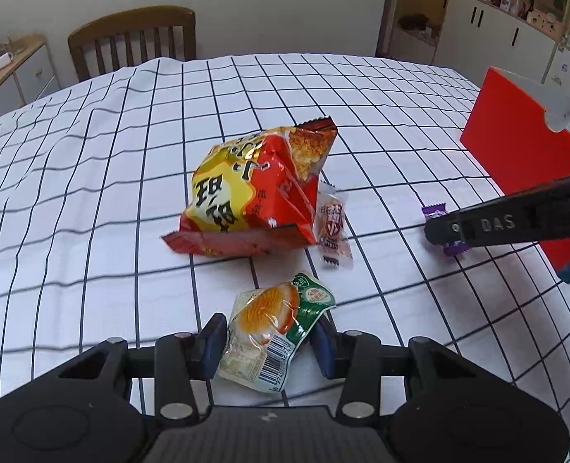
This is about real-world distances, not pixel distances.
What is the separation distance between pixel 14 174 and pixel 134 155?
0.154m

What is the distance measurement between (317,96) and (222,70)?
0.140 meters

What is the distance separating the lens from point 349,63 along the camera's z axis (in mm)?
437

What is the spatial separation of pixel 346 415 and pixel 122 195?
0.226 metres

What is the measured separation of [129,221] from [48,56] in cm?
100.6

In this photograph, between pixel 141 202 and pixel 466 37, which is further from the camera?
pixel 466 37

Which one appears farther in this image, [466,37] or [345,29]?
[466,37]

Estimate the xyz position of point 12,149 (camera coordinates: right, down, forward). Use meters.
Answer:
(-0.336, -0.109, 0.262)

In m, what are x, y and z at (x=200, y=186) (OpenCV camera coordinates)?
(-0.046, -0.025, 0.164)

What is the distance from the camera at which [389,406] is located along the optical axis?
137 mm

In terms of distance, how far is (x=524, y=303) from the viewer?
7.25 inches

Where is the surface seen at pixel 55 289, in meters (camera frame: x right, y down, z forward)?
(-0.152, 0.037, 0.162)

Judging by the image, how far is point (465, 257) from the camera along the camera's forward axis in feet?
0.683

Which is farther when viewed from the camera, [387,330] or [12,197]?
[12,197]

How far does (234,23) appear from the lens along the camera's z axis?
0.879m

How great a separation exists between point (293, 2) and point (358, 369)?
3.823 feet

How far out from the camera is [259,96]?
1.096 feet

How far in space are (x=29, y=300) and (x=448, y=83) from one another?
2.099ft

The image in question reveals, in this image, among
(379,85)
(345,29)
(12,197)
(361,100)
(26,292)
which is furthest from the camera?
(345,29)

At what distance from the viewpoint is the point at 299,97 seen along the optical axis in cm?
33.8

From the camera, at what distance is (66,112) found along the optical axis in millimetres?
308

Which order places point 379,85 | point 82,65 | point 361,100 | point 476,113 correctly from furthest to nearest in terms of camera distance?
point 82,65 → point 379,85 → point 361,100 → point 476,113

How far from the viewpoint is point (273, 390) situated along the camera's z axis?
0.385 feet
